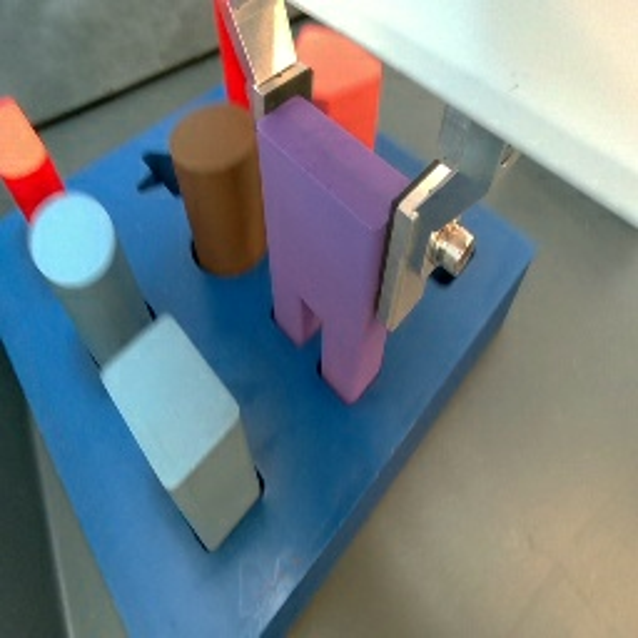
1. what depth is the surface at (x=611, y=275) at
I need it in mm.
268
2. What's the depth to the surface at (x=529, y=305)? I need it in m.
0.257
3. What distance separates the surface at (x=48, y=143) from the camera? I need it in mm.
348
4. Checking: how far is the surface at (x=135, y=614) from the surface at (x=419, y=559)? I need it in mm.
126
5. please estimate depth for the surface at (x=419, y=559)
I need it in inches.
7.4
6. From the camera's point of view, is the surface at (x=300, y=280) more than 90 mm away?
Yes.
